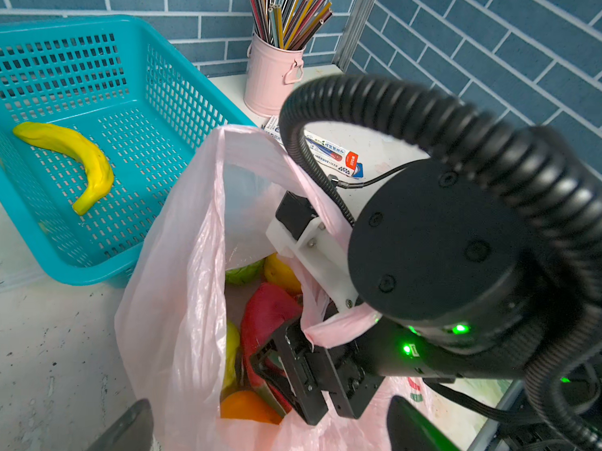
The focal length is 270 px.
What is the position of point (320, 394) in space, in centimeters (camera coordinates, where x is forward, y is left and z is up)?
(16.0, -1.1, -9.8)

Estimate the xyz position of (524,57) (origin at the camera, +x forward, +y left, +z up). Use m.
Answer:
(0.574, -0.394, 0.278)

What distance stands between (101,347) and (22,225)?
132mm

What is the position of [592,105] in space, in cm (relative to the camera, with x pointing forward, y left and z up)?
(53.3, -47.1, 18.0)

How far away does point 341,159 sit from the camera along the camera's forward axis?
537 millimetres

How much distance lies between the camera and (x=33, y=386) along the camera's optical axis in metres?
0.21

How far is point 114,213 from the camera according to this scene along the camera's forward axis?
330 millimetres

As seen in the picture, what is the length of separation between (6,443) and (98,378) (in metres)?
0.08

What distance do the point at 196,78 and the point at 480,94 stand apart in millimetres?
573

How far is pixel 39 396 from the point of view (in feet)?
0.69

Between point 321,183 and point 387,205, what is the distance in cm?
3.8

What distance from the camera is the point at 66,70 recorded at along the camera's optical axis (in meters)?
0.37

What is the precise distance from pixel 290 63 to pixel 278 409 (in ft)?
1.60

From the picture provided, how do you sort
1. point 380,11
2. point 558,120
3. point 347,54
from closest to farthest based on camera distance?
point 558,120 → point 380,11 → point 347,54

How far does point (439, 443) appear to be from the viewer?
6.9 cm

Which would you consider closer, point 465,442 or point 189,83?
point 465,442

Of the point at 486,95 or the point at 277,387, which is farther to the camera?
the point at 486,95

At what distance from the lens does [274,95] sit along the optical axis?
0.53 m

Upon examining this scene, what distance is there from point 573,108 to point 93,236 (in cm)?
78.0

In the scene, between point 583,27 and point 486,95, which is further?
point 486,95

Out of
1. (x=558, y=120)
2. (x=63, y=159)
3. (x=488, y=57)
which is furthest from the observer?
(x=488, y=57)

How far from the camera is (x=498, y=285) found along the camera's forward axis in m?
0.07

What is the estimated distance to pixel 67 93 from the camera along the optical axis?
1.252ft
